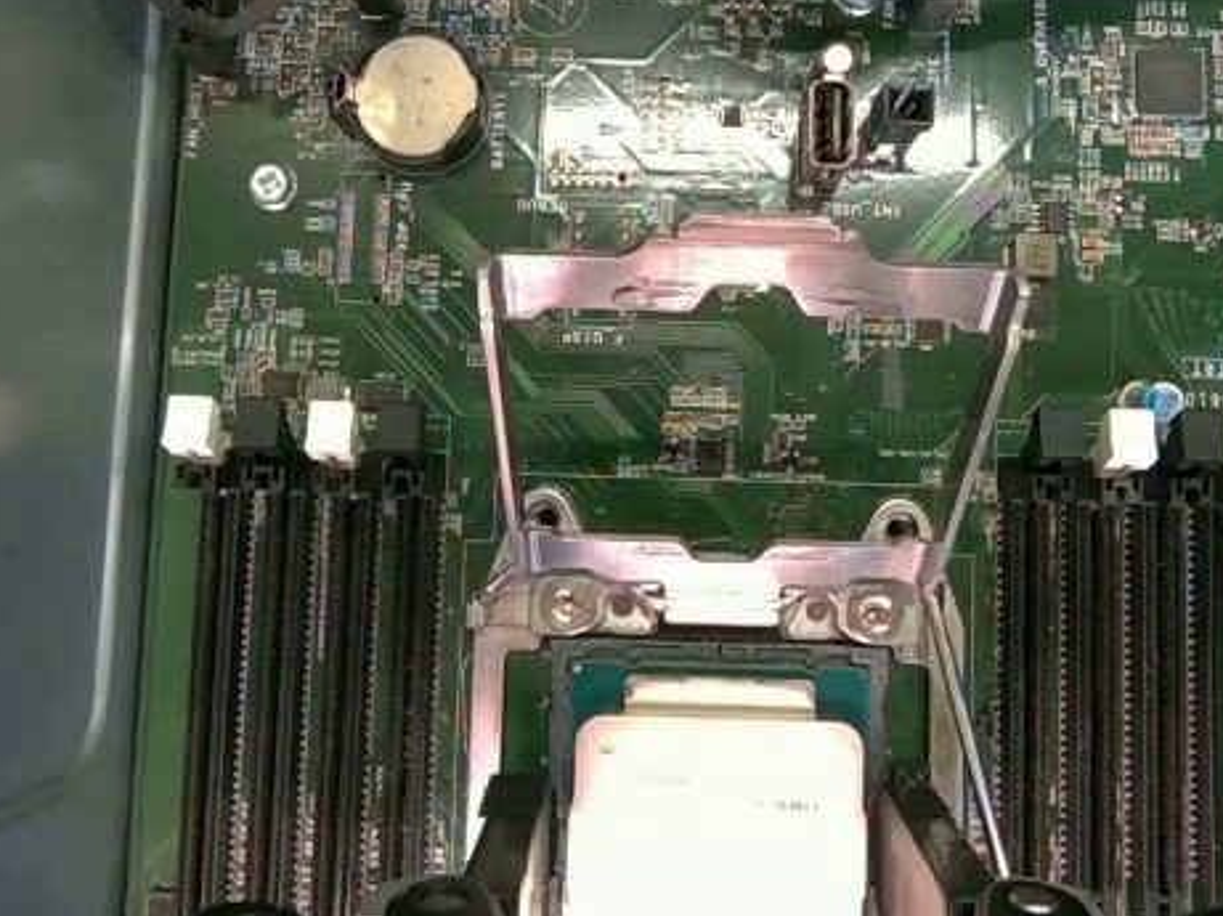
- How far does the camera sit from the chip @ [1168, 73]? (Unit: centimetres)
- about 17.2 cm
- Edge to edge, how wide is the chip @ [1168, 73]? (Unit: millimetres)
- about 11 mm
